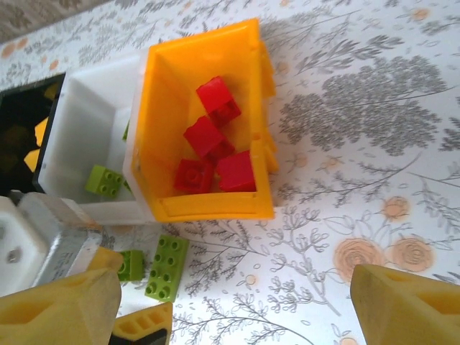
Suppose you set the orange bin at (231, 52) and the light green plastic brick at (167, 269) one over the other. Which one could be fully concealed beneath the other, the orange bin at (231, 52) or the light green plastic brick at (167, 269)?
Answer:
The light green plastic brick
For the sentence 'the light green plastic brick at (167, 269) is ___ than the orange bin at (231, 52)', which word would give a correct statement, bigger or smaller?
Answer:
Smaller
